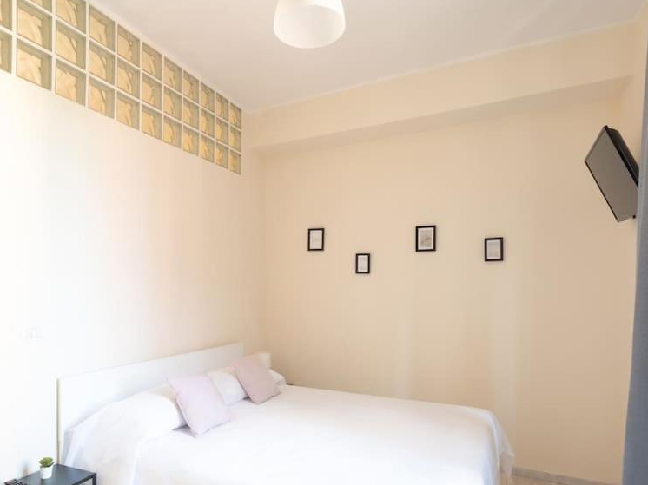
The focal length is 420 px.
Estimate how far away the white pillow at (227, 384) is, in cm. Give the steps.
Endpoints: (217, 369), (237, 403)
Physical size ~ 27.4 cm
Size in pixels = sqrt((237 - 217)**2 + (403 - 369)**2) = 39 px
Distance from the camera = focal length * physical size / size in pixels = 420 * 27.4 / 39 = 295.1 cm
